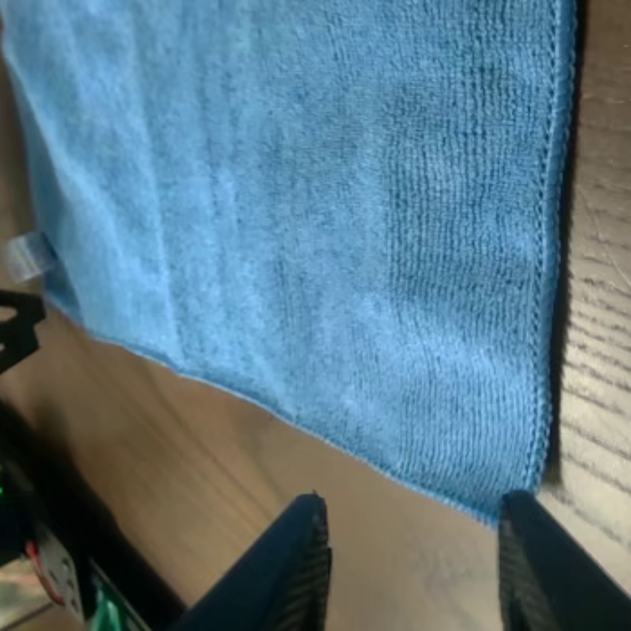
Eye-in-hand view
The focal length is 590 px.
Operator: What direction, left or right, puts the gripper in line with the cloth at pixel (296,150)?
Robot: Should be left.
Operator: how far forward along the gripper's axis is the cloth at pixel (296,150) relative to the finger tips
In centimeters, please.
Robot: 10.5 centimeters from the fingertips.
